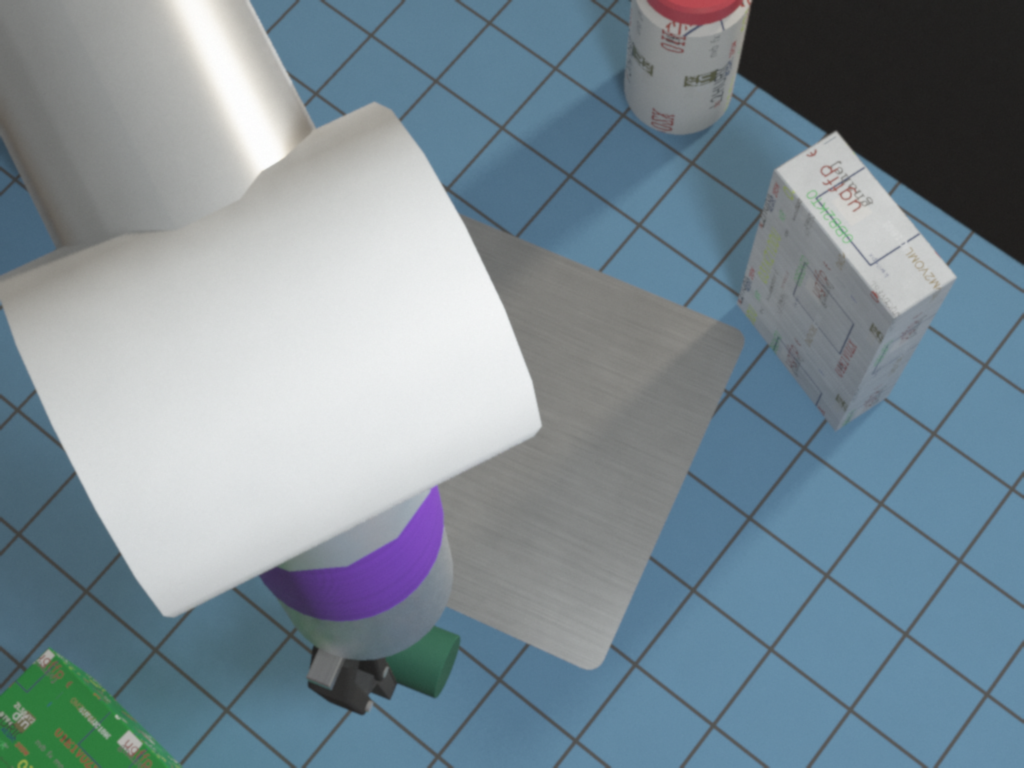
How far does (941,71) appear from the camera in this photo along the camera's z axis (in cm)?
134.0

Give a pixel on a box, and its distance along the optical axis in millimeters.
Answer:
(840, 280), 785 millimeters

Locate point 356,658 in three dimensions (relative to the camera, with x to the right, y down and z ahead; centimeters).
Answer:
(-5.6, 9.9, 61.1)

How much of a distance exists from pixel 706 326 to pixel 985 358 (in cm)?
15.2

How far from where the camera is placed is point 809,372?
2.927 feet

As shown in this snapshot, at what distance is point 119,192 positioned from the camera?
16.02 inches

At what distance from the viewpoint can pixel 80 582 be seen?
34.99 inches

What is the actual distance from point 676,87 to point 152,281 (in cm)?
56.8

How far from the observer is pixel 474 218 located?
95.5cm

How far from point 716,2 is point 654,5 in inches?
1.26

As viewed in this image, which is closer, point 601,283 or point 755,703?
point 755,703

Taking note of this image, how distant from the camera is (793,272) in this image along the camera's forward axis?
0.832 meters

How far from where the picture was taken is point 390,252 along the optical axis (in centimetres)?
39.2

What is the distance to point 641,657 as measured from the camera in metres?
0.870

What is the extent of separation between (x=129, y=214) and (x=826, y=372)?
529 mm

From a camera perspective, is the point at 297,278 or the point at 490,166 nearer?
the point at 297,278

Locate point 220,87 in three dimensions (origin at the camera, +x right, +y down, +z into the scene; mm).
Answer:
(-71, -73, 414)
